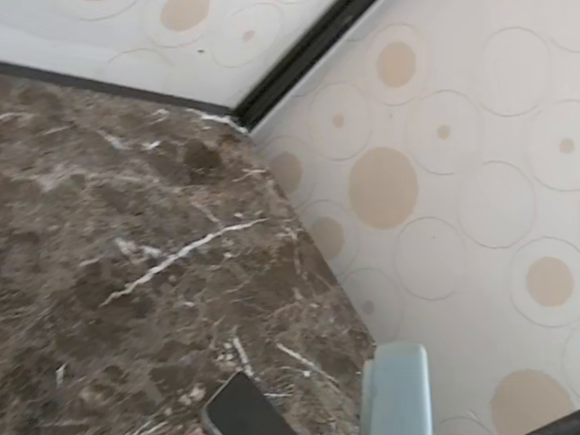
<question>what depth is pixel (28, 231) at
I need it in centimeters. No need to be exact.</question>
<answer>Around 49 centimeters.</answer>
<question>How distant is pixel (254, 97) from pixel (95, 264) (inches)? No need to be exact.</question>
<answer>Best guess: 17 inches.</answer>
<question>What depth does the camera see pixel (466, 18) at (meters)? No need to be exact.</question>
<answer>0.75 meters, roughly.</answer>
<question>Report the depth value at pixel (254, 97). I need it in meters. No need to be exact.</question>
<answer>It's 0.90 meters away.</answer>
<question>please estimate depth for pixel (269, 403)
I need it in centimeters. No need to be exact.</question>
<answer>About 54 centimeters from the camera.</answer>
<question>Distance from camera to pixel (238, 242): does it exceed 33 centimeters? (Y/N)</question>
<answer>Y</answer>
